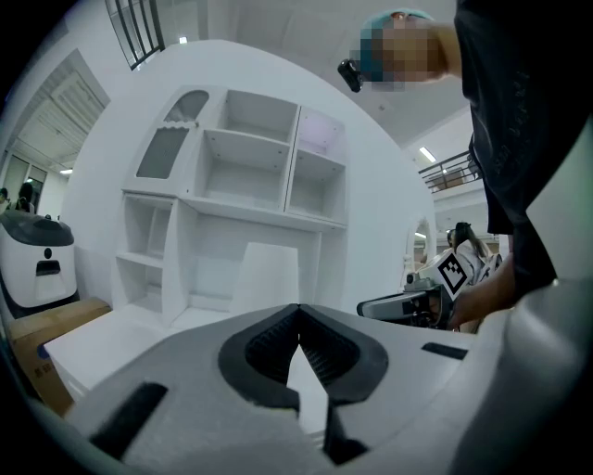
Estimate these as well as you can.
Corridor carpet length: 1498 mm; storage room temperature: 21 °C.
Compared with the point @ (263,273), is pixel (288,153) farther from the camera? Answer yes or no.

yes

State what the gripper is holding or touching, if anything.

The gripper doesn't appear to be holding anything.

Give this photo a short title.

Gripper facing an empty white desk hutch

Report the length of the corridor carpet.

The corridor carpet is 1498 mm long.

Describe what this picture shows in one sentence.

A fisheye view past a gripper's dark jaws shows a white desk with an empty shelving hutch, a person in dark clothing with a pixelated face standing on the right, and other people in the background.

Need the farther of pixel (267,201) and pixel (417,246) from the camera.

pixel (417,246)

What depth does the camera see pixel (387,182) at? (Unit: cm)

110.7 centimeters

